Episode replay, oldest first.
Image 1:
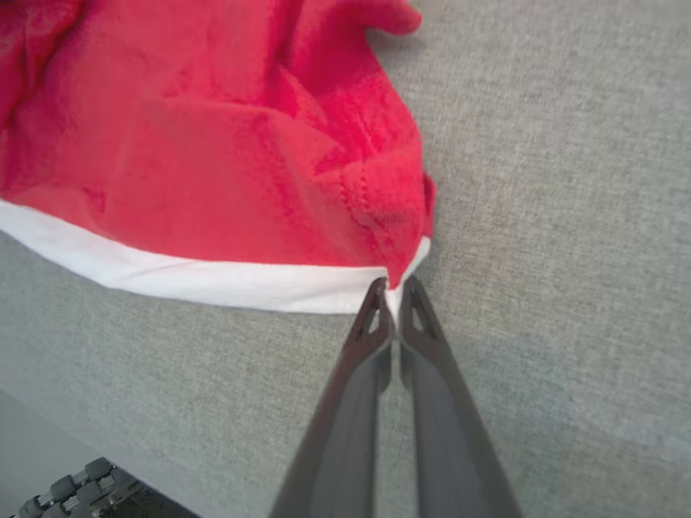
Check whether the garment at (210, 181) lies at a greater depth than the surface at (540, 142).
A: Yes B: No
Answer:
A
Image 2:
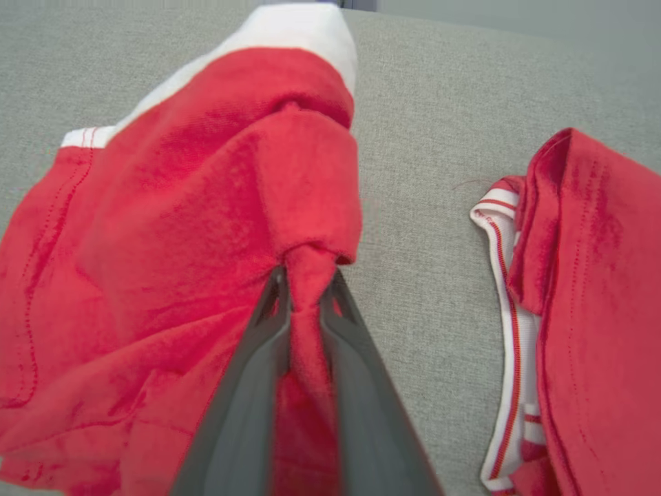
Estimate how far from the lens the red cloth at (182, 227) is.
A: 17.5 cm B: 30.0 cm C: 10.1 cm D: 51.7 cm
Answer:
C
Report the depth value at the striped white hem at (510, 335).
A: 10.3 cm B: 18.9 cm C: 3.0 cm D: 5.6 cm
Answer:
B
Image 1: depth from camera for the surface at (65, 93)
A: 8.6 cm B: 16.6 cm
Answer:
B
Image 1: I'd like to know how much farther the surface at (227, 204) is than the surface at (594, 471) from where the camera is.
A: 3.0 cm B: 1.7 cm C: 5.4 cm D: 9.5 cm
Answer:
A
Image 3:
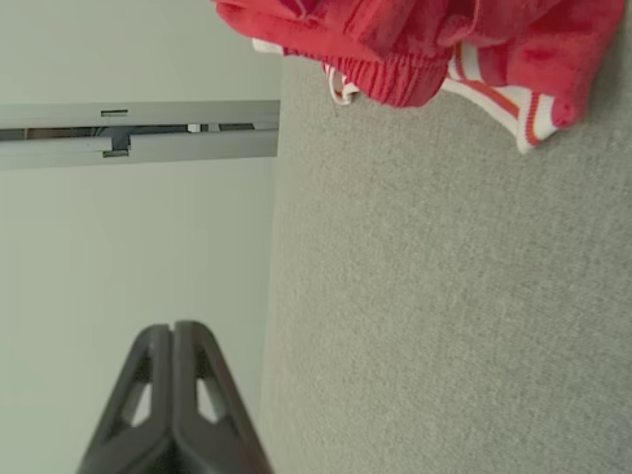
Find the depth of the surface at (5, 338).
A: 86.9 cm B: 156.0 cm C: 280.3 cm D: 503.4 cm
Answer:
A
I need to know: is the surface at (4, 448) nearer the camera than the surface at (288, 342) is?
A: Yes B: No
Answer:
B
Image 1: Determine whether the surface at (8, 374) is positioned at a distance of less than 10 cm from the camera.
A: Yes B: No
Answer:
B
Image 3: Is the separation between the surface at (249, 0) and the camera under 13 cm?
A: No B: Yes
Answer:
A
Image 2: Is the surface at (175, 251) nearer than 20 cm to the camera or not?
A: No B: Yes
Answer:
B
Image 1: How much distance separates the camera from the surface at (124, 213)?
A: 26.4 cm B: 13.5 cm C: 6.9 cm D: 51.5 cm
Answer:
B
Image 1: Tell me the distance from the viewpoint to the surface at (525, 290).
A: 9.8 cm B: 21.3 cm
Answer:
A
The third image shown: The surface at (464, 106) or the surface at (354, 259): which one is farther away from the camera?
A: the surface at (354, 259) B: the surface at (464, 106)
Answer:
A
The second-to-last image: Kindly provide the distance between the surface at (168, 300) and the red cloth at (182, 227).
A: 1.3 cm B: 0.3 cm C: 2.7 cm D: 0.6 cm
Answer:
C
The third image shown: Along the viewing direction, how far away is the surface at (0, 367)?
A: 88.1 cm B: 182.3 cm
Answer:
A
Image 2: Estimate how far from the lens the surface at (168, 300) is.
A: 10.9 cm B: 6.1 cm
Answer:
A
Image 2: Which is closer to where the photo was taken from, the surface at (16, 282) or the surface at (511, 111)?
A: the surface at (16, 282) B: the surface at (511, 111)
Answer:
A
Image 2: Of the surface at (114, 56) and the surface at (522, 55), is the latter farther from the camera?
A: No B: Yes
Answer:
B
